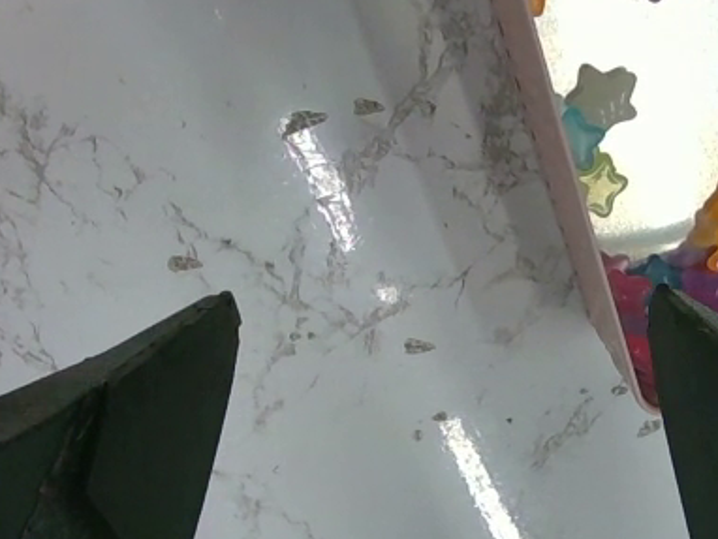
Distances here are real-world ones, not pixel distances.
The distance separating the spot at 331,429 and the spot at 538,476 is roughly 8.8 cm.
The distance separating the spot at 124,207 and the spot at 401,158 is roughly 8.8 cm.
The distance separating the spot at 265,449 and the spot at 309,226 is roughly 9.5 cm.
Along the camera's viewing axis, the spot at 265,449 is 28.9 cm out.
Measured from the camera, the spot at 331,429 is 28.5 cm away.
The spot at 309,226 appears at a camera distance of 24.4 cm.
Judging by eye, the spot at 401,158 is 23.4 cm from the camera.
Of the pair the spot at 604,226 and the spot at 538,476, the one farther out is the spot at 538,476.
